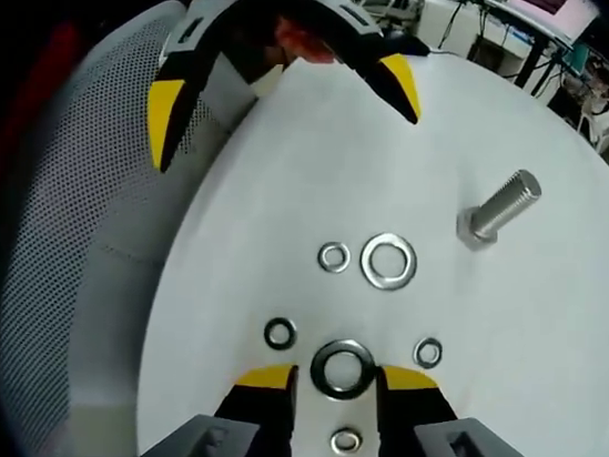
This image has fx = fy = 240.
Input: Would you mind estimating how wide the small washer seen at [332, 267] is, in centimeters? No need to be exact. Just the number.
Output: 2
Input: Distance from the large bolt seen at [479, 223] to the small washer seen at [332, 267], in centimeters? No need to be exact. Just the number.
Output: 10
